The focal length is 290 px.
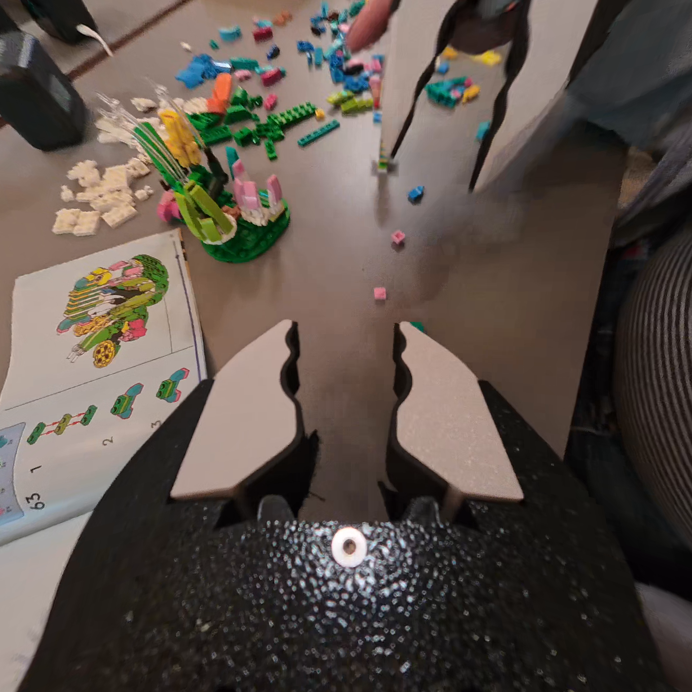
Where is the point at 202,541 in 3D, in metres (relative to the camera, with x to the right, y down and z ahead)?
(-0.025, 0.034, 0.050)

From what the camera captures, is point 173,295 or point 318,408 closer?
point 318,408

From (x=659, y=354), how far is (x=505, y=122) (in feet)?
0.60

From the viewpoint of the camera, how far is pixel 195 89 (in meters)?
0.32

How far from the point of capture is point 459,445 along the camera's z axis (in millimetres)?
72

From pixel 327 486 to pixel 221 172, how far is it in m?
0.21

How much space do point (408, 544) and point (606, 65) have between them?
13.40 inches

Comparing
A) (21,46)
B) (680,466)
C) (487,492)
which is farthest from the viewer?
(21,46)

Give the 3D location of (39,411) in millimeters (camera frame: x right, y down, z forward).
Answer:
(-184, 39, 174)

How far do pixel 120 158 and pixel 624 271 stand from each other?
504 mm

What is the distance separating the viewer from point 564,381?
7.09 inches

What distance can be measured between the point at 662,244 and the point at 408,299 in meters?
0.26

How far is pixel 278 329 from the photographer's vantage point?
119 mm

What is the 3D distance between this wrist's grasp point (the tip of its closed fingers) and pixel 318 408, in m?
0.06

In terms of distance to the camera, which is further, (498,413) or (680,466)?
(680,466)

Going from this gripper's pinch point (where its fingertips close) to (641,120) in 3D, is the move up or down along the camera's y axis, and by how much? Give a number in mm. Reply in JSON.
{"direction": "up", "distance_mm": 174}

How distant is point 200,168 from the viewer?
22.9cm

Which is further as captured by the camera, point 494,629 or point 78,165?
point 78,165

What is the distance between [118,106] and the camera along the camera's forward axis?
0.18m

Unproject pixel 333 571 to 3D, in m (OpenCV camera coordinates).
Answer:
(-0.002, 0.036, 0.047)

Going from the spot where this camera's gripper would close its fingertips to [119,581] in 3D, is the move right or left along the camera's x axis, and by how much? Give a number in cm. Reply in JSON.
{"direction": "left", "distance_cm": 3.8}

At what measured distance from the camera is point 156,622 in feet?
0.14

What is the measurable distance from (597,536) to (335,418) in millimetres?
133

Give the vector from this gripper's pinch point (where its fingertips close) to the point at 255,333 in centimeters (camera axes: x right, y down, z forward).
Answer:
(-6.3, 0.1, 5.7)

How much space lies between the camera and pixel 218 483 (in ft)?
0.21

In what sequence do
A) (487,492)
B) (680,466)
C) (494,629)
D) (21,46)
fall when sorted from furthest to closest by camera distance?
(21,46) → (680,466) → (487,492) → (494,629)

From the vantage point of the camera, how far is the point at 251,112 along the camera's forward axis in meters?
0.30
